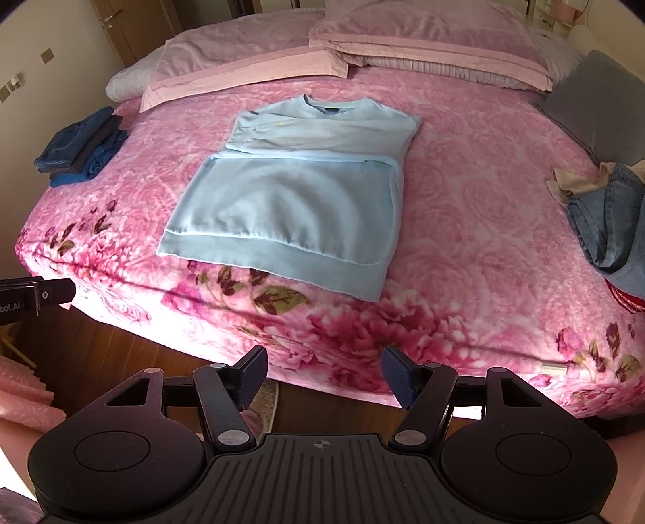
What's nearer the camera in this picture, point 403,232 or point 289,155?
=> point 403,232
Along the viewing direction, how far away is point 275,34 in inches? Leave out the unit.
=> 29.0
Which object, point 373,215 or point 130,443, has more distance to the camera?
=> point 373,215
